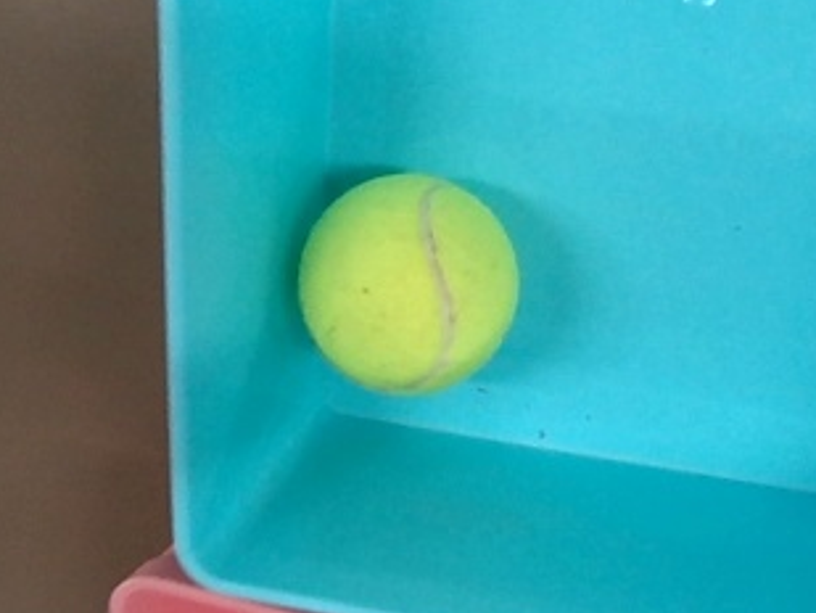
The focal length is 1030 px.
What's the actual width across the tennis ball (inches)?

2.4 in

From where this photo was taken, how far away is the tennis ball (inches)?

10.8 in

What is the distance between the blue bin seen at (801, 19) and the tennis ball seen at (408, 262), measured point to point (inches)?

4.8 in

